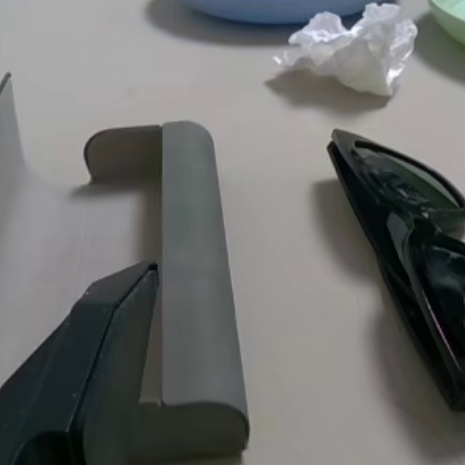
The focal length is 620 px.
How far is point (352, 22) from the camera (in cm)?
44.1
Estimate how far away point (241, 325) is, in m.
0.223
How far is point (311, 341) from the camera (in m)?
0.217
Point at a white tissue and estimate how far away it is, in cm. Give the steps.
Position in the image: (364, 55)
Endpoints: (305, 27), (407, 56)
Apparent span = sqrt((407 - 305)**2 + (56 - 27)**2) = 106 px
Actual span ~ 6.1 cm
Distance from the camera = focal length * actual span / apparent span = 620 * 6.1 / 106 = 35.7 cm
